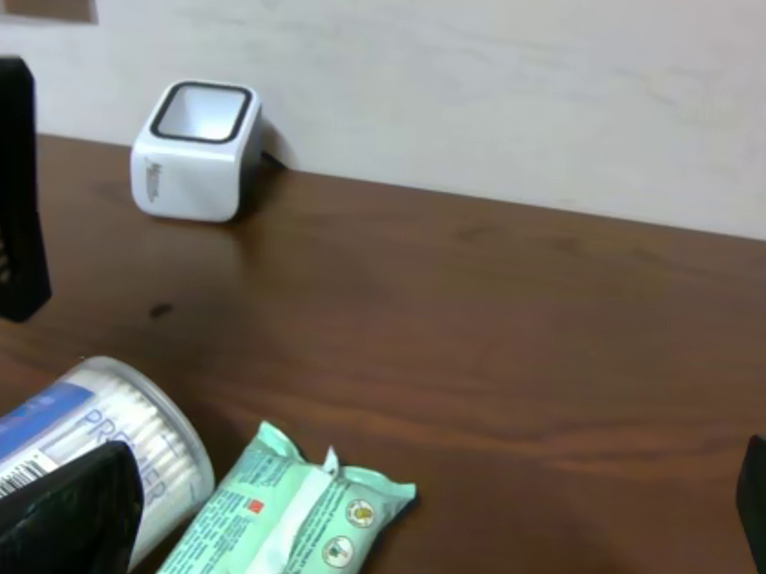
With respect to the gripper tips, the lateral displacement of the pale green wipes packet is 6.1 centimeters to the left.
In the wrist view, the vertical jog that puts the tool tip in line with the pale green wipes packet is 11.8 centimeters down.
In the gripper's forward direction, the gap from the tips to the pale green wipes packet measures 8.9 centimeters.
